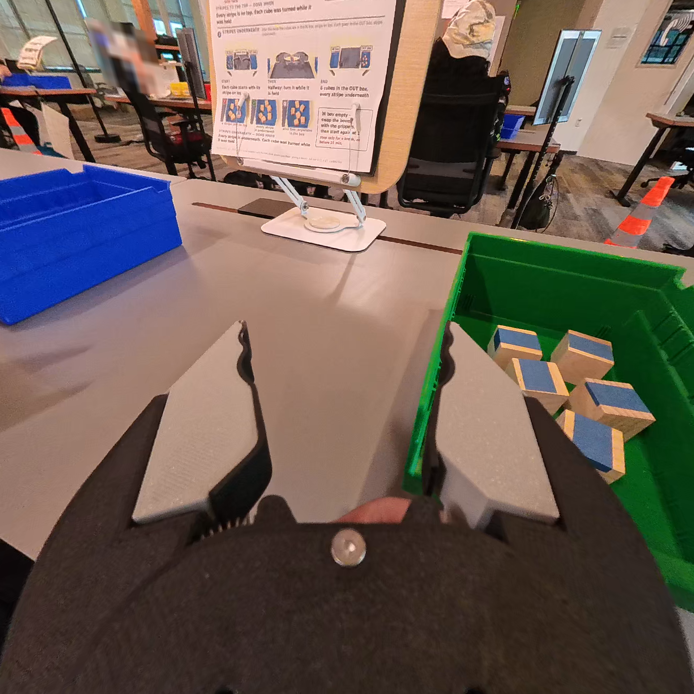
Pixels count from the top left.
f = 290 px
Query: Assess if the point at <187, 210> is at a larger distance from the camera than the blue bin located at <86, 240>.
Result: yes
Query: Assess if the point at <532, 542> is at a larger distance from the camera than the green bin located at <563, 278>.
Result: no
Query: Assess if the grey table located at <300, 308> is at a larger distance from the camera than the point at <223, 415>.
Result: yes
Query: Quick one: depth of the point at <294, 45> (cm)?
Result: Maybe 39.6 centimetres.
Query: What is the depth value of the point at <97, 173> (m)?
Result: About 0.519 metres from the camera.
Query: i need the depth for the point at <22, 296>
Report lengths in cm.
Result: 35.2 centimetres from the camera.
